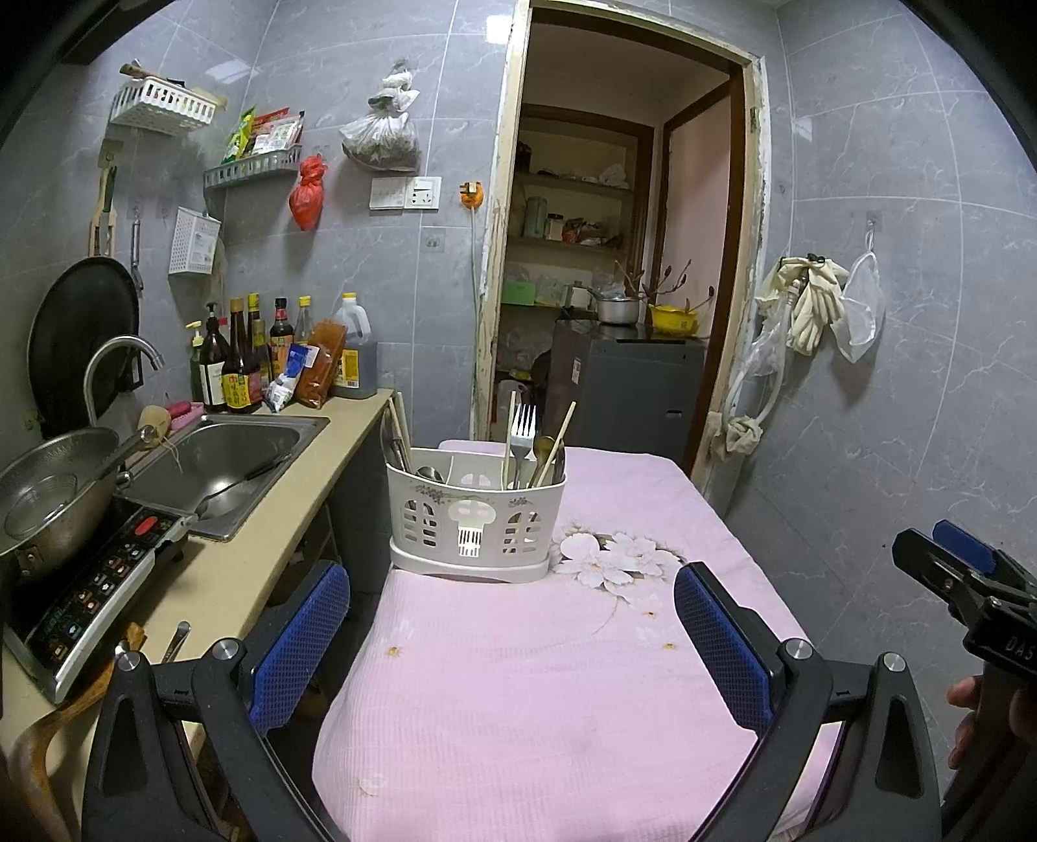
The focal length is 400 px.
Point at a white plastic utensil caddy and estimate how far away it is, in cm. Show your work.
Pixel: (462, 527)
Opposite edges: (390, 507), (554, 524)
Size in pixels = sqrt((554 - 390)^2 + (524 - 507)^2) = 165 px
Physical size: about 17.6 cm
Distance = focal length * physical size / size in pixels = 400 * 17.6 / 165 = 42.7 cm
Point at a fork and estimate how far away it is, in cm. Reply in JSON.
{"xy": [524, 428], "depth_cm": 44.1}
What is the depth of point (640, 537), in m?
0.54
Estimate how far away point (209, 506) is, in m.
0.62
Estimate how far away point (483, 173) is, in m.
0.79
